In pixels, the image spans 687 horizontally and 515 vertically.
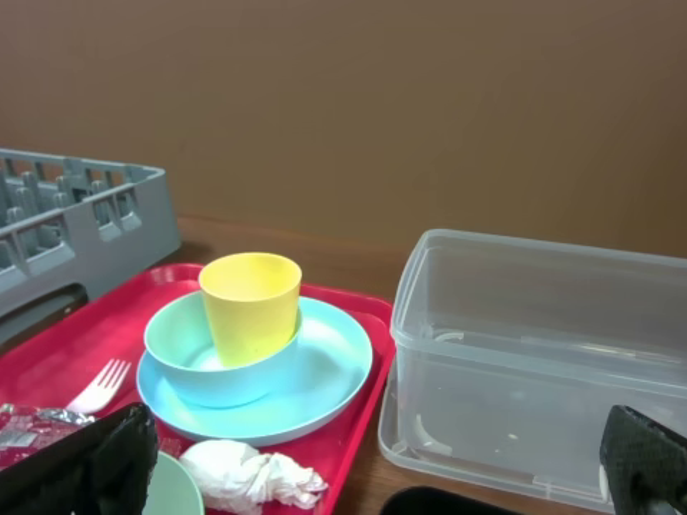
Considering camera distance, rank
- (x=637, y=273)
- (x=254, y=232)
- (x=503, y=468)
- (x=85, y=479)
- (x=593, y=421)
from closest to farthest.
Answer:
1. (x=85, y=479)
2. (x=593, y=421)
3. (x=503, y=468)
4. (x=637, y=273)
5. (x=254, y=232)

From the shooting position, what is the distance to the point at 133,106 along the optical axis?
687 mm

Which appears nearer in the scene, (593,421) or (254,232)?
(593,421)

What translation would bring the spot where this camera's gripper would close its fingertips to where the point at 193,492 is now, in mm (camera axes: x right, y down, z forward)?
(-82, 84, 144)

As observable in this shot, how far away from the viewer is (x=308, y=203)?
0.664 meters

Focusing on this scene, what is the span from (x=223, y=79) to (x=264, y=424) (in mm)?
467

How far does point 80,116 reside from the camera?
28.55 inches

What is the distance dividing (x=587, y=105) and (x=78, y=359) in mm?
567

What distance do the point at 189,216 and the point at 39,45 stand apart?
1.033 ft

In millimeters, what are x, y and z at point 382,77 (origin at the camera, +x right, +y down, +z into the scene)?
(48, -217, 557)

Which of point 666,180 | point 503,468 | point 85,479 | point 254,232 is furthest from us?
point 254,232

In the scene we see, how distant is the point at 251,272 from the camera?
14.91 inches

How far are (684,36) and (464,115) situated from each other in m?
0.233

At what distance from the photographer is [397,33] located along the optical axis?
531 mm

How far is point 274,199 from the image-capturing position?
680 mm

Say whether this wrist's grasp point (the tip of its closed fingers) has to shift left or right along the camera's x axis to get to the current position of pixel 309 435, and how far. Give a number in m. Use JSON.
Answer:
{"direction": "left", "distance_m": 0.030}

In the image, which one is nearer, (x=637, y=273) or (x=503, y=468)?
(x=503, y=468)

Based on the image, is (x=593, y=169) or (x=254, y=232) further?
(x=254, y=232)

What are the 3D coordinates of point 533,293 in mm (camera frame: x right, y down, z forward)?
(176, 34, 419)

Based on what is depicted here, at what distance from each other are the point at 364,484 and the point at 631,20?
505mm

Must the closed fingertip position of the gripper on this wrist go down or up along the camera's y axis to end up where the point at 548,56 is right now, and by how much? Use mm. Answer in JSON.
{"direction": "up", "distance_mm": 255}

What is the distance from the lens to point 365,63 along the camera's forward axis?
0.558 m

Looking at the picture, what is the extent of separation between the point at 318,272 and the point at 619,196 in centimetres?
37.2

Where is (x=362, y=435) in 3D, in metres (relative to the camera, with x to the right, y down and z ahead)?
(0.014, 0.128, 0.334)

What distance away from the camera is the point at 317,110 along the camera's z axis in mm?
602

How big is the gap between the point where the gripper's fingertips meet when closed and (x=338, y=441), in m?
0.251

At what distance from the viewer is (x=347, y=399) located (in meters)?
0.330
